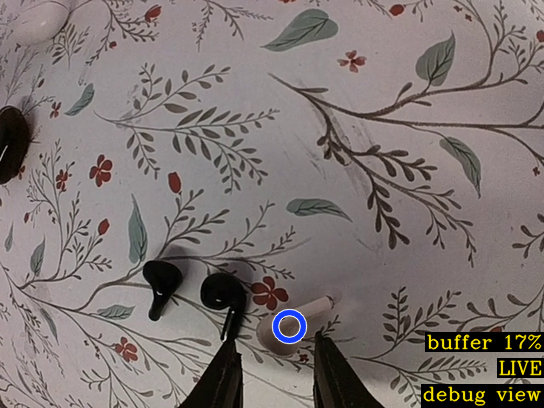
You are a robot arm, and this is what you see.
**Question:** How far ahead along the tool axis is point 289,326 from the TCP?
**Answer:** Around 0.012 m.

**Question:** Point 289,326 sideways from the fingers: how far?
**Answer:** 0.005 m right.

